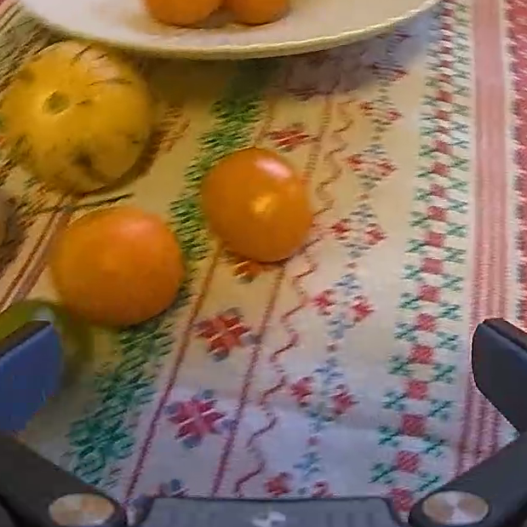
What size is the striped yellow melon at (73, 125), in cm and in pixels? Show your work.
True span ~ 5.0 cm
Edge pixels: (37, 179), (120, 57)
Span in pixels = sqrt((120 - 37)**2 + (179 - 57)**2) = 148 px
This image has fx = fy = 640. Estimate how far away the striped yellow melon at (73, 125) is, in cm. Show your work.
Depth = focal length * true span / span in pixels = 640 * 5.0 / 148 = 21.6 cm
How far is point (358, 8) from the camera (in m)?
0.262
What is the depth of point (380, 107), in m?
0.249
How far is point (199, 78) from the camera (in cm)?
26.3
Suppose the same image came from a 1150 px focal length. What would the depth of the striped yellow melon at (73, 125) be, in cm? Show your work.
Depth = focal length * true span / span in pixels = 1150 * 5.0 / 148 = 38.9 cm
